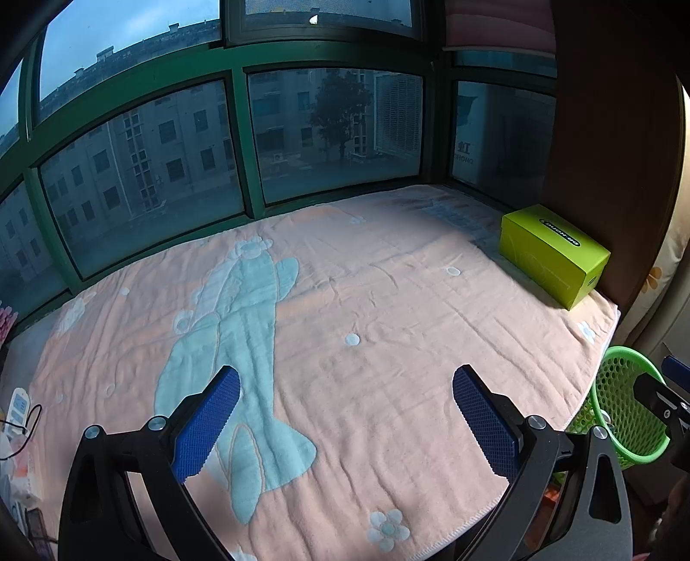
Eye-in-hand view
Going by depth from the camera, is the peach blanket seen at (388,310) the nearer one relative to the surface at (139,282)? yep
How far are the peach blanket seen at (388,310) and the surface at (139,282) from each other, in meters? 0.535
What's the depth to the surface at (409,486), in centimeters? 19.5
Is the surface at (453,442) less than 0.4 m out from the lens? yep
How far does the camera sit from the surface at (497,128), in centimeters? 74.8
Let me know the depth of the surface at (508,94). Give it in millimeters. 613
